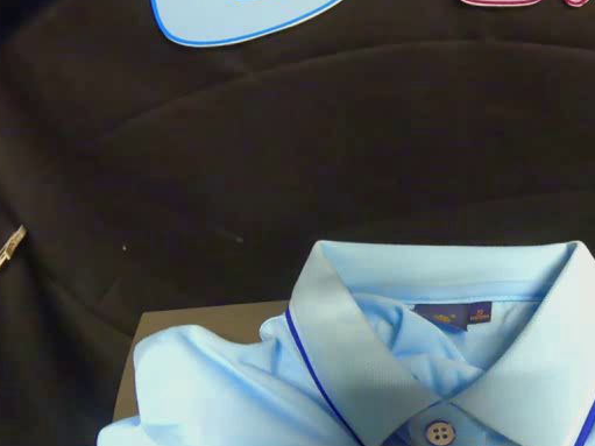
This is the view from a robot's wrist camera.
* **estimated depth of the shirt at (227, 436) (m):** 0.145
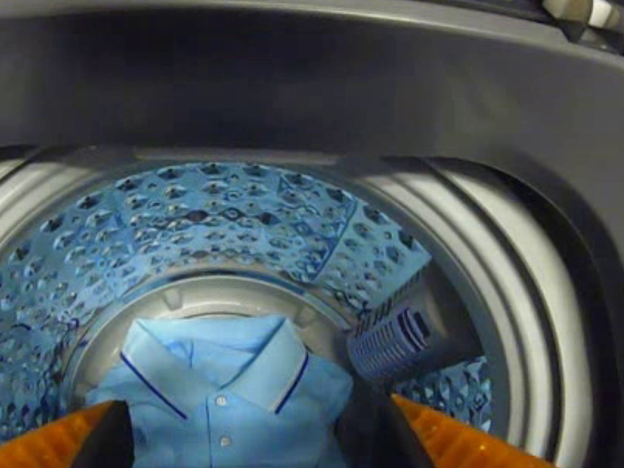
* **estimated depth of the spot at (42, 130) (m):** 0.148
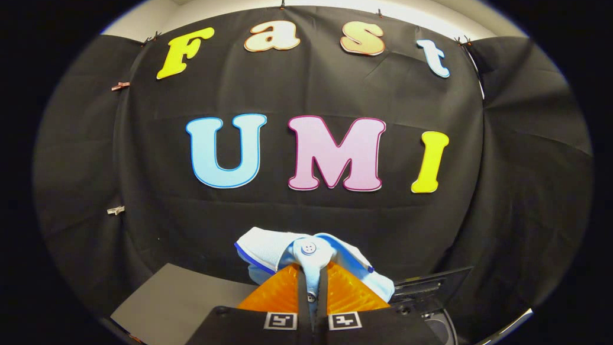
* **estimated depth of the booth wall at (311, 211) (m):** 0.763
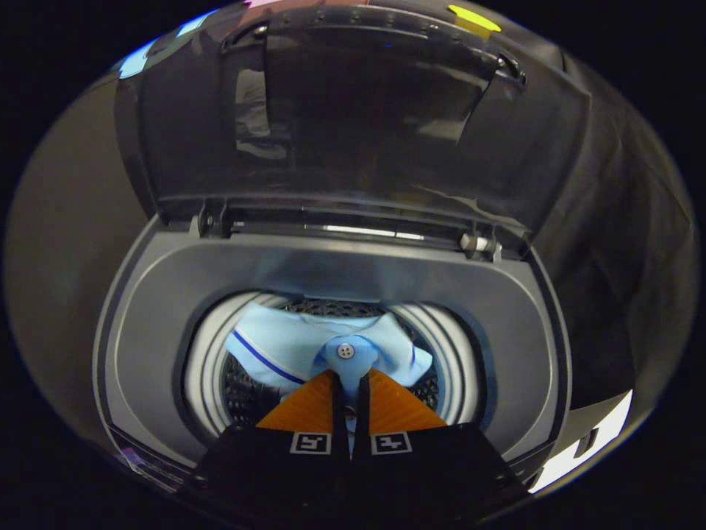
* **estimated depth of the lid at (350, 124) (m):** 0.133
